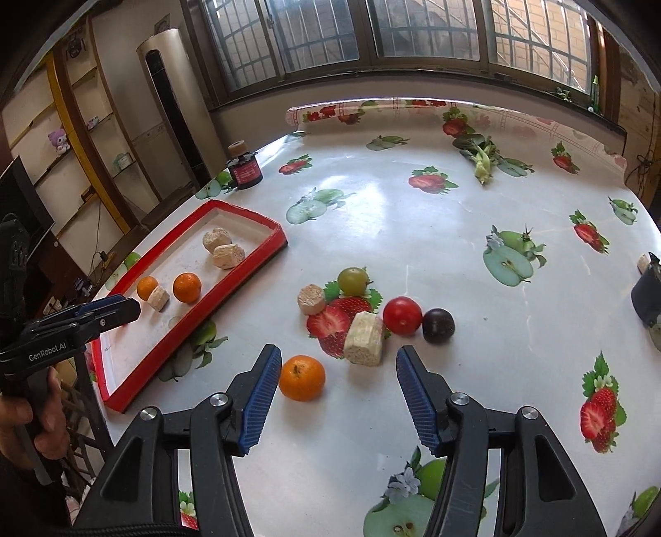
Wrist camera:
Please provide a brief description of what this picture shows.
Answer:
A robotic gripper is positioned over a table with a fruit-patterned covering, on which small fruits and pale pieces of food lie beside a red-rimmed tray, while another hand-held gripper is visible at the left.
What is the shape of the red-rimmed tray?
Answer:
Rectangular
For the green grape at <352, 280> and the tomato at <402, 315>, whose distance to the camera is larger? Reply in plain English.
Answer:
Out of the green grape at <352, 280> and the tomato at <402, 315>, the one further from the camera is the green grape.
